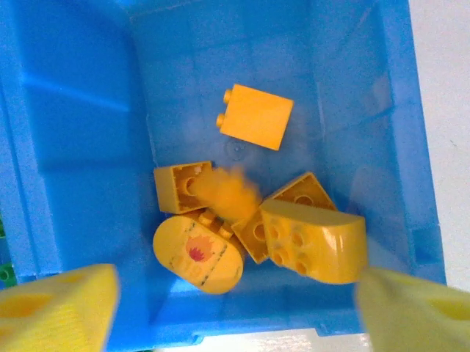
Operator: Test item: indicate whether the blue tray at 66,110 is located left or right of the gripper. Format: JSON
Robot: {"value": "left"}
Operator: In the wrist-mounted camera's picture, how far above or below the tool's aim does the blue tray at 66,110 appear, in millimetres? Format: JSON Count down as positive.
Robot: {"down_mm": -39}
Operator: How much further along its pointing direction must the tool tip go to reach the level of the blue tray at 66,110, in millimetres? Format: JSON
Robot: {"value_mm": 65}
